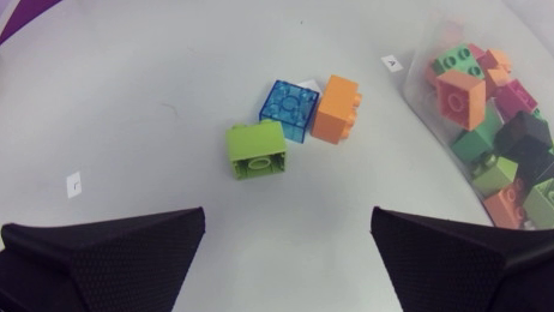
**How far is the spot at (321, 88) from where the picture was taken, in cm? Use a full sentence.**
Looking through the camera, the spot at (321, 88) is about 20.3 cm away.

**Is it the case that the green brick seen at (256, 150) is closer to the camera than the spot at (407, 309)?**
nope

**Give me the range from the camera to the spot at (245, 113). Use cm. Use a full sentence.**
The depth of the spot at (245, 113) is 19.3 cm.

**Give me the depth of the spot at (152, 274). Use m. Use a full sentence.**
The spot at (152, 274) is at a depth of 0.066 m.

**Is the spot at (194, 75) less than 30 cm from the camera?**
yep

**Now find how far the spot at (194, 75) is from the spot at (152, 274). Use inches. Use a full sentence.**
Between the spot at (152, 274) and the spot at (194, 75), the distance is 7.0 in.

